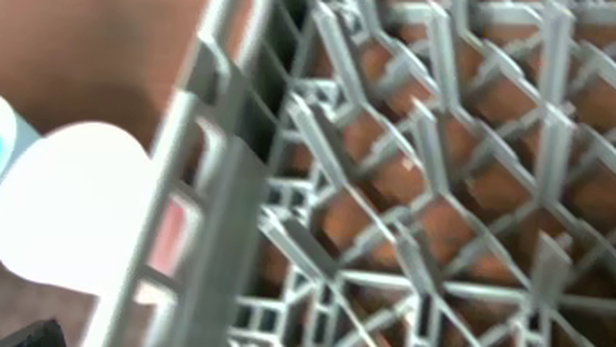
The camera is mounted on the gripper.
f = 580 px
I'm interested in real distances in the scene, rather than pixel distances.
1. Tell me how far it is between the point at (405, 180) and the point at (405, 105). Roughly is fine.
5 centimetres
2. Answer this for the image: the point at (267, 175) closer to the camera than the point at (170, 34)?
yes
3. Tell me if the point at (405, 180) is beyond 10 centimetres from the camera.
yes
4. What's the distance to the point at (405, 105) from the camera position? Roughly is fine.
33 centimetres
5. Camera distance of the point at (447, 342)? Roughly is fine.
27 centimetres
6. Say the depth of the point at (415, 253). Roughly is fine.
22 centimetres
